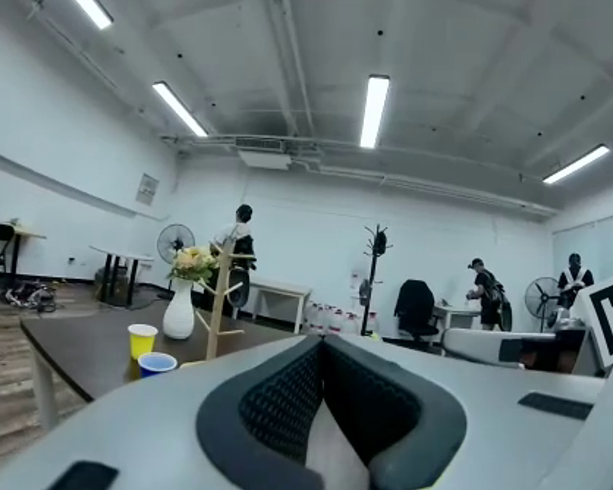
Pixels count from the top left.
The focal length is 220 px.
Q1. What depth would a depth sensor at the camera report for the surface at (122, 247)?
A1. I'd estimate 3.43 m.

Q2. Depth reading at the surface at (270, 119)?
A2. Maybe 3.38 m.

Q3. Could you estimate how far the surface at (330, 307) is from the camera?
A3. Roughly 3.45 m from the viewpoint.

Q4. Next, the distance between the surface at (225, 82) and the surface at (345, 47).
A4. Close to 1.75 m.

